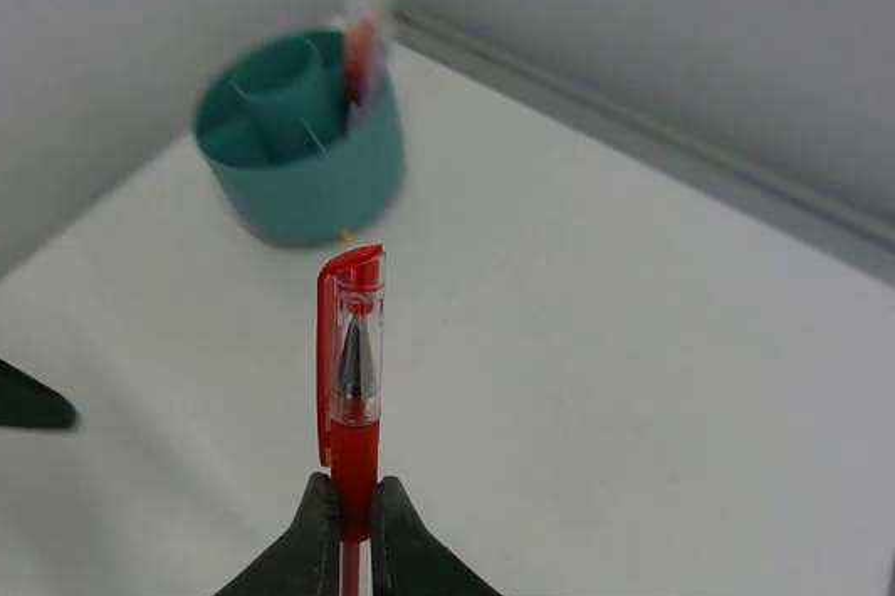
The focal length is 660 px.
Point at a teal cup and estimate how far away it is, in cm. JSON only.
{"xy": [303, 177], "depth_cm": 43.9}
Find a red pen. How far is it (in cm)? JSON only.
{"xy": [351, 277], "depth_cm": 11.9}
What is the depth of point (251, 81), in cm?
46.8
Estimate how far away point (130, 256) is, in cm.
56.9
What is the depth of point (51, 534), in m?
0.456
